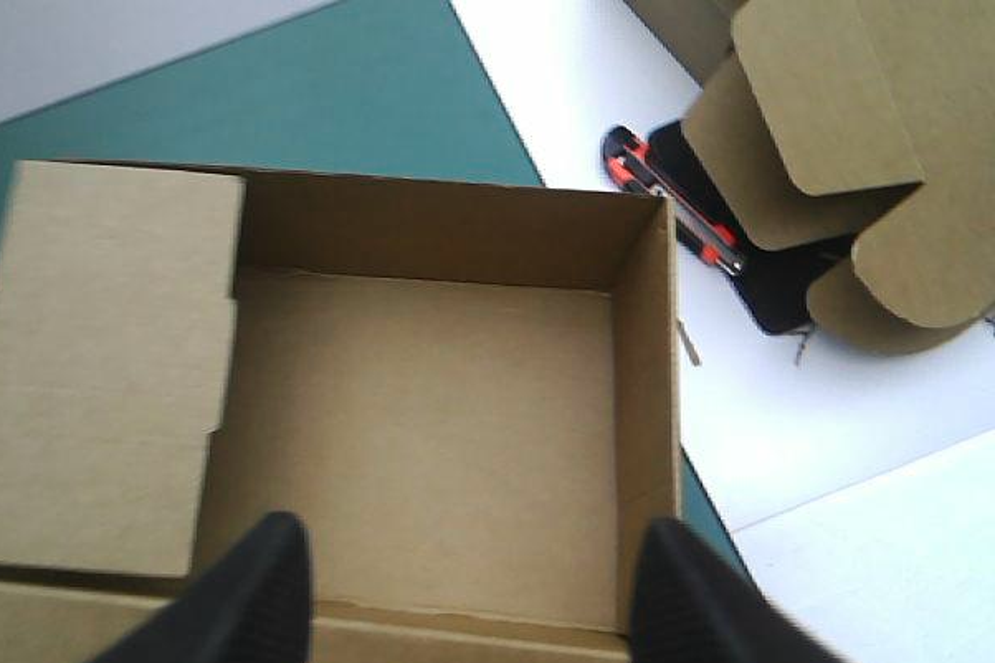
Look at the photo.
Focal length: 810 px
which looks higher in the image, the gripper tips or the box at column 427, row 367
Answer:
The box at column 427, row 367.
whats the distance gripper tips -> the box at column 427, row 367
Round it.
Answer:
About 31 centimetres.
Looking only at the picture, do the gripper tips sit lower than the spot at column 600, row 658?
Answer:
No.
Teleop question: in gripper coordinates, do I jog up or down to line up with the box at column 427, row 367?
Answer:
Down.
